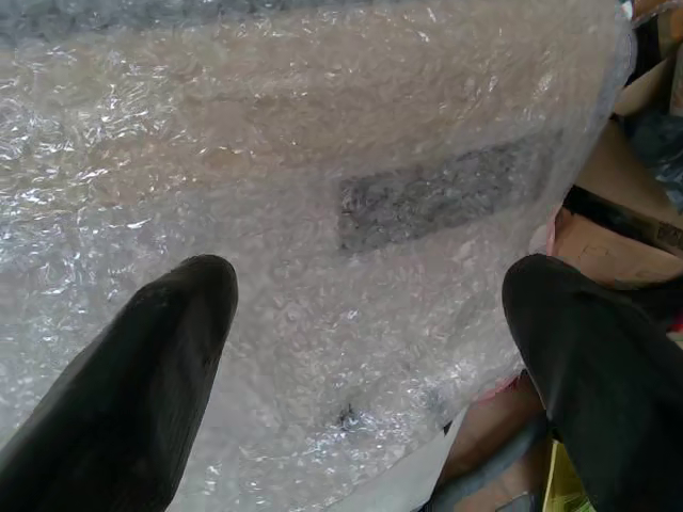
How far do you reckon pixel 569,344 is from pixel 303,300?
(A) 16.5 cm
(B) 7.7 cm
(A)
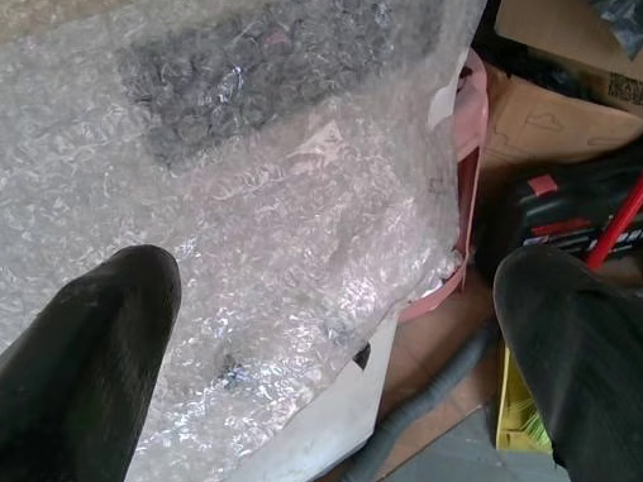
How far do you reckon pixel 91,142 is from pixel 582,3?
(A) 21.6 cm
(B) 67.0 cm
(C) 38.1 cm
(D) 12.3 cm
(B)
